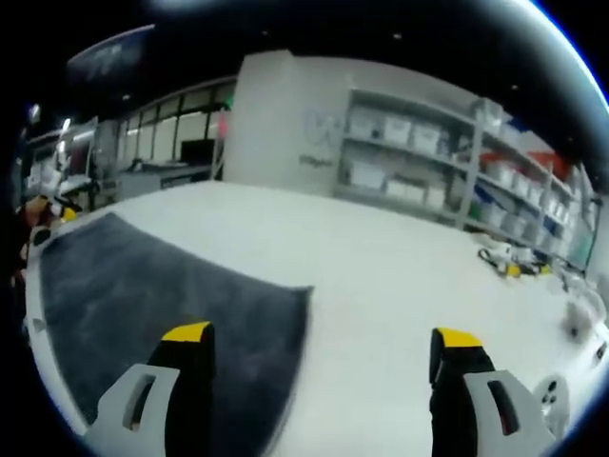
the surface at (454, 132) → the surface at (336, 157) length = 1.76 m
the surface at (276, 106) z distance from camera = 2.34 m
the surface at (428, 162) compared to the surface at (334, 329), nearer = the surface at (334, 329)
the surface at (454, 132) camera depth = 1.98 m
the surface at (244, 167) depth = 2.71 m
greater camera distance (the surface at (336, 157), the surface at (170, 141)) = the surface at (170, 141)
